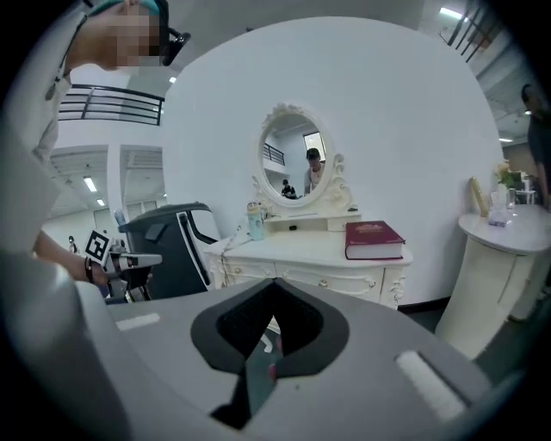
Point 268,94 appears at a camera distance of 30.1 inches.
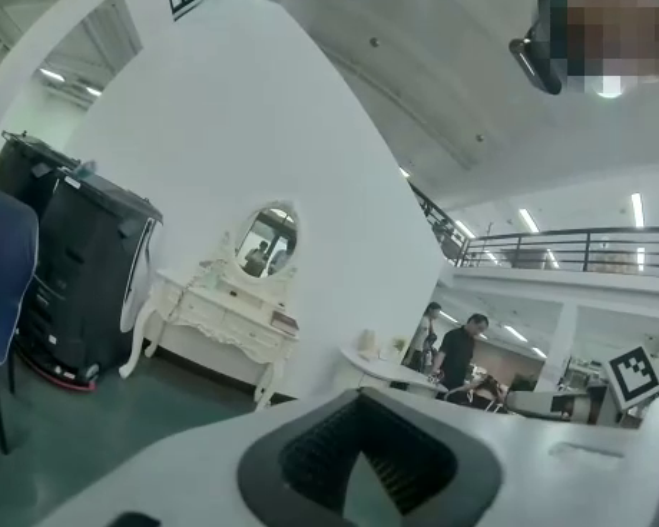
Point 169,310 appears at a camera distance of 43.8 inches.
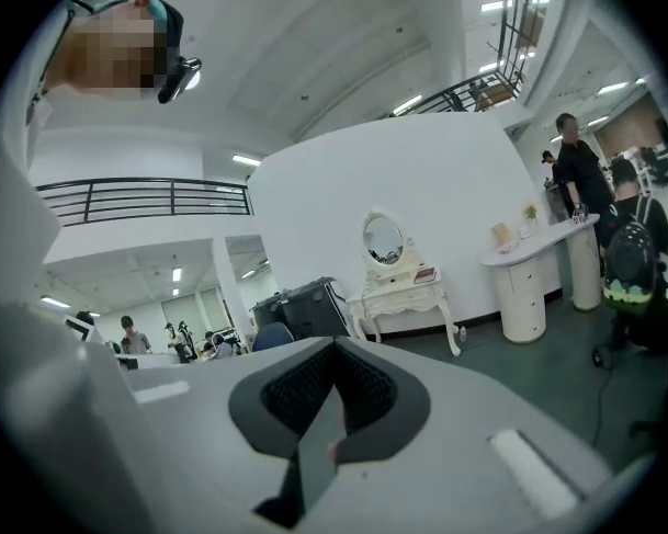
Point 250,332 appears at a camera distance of 96.9 inches.
